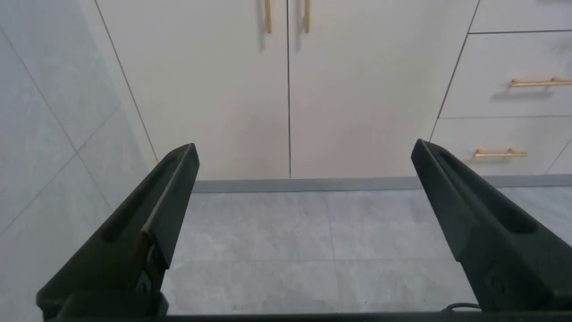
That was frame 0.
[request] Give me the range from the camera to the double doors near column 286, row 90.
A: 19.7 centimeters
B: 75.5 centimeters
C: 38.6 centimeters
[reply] B: 75.5 centimeters
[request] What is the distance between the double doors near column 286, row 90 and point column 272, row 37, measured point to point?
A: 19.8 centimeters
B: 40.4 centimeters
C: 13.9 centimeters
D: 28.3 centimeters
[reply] C: 13.9 centimeters
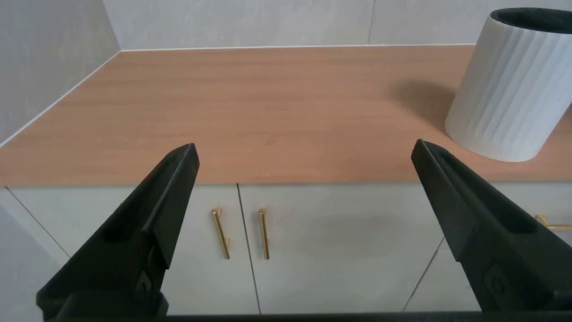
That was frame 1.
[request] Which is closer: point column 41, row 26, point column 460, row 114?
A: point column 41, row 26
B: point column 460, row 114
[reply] B: point column 460, row 114
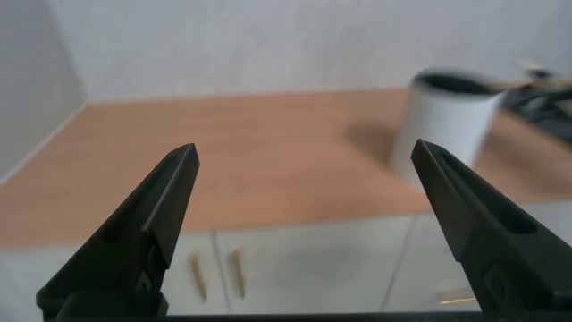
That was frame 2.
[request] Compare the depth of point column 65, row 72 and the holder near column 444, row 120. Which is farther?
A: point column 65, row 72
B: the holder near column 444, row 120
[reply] A: point column 65, row 72
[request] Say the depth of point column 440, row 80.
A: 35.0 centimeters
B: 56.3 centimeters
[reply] B: 56.3 centimeters
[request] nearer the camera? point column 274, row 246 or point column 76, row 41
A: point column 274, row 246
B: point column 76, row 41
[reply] A: point column 274, row 246
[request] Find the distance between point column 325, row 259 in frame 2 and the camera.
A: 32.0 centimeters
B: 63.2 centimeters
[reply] B: 63.2 centimeters
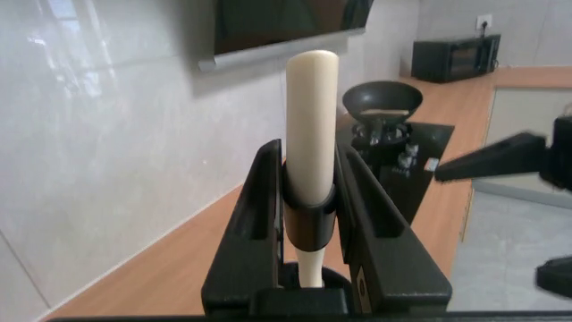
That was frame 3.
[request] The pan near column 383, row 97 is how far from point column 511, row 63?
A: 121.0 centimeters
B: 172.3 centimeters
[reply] A: 121.0 centimeters
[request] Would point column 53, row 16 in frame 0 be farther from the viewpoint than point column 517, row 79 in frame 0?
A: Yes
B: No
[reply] B: No
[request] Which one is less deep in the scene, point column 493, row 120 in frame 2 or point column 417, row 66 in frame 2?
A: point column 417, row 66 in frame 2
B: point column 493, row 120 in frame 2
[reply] B: point column 493, row 120 in frame 2
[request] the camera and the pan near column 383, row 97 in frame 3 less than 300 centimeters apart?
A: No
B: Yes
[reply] B: Yes
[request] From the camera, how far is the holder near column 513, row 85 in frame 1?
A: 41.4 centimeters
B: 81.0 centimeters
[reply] A: 41.4 centimeters
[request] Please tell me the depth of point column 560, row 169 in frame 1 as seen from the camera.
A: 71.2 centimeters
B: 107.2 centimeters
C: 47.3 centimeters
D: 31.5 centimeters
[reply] C: 47.3 centimeters
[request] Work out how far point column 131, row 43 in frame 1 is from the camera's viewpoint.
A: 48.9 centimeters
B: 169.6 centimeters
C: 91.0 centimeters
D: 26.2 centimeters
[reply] C: 91.0 centimeters
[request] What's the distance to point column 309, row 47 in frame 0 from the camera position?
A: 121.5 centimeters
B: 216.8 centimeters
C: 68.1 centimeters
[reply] C: 68.1 centimeters
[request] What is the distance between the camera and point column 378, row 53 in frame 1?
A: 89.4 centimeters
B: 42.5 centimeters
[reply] A: 89.4 centimeters
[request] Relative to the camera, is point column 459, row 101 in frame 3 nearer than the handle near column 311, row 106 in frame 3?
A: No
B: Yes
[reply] A: No
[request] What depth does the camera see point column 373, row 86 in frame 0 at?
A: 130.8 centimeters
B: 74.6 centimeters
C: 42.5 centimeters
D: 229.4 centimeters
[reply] B: 74.6 centimeters
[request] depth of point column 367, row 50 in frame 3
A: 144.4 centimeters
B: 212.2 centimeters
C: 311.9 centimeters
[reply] A: 144.4 centimeters
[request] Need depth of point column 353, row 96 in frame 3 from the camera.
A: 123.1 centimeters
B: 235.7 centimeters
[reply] A: 123.1 centimeters
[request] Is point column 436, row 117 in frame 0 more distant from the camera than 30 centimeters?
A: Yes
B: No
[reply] A: Yes
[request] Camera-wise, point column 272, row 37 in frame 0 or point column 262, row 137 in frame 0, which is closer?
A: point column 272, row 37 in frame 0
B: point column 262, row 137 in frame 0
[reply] A: point column 272, row 37 in frame 0
